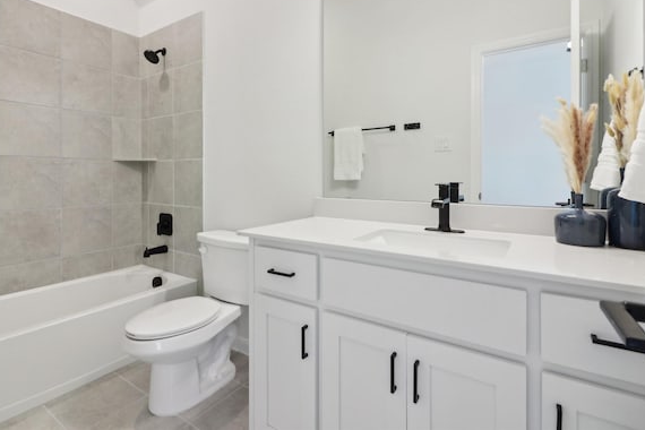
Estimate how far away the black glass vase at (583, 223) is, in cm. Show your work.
Edges: (580, 193), (580, 246)
Real size ≈ 15.5 cm
Size in pixels = 246 − 193 = 53 px
Focal length ≈ 340 px
Depth = focal length × real size / size in pixels = 340 × 15.5 / 53 = 99.4 cm
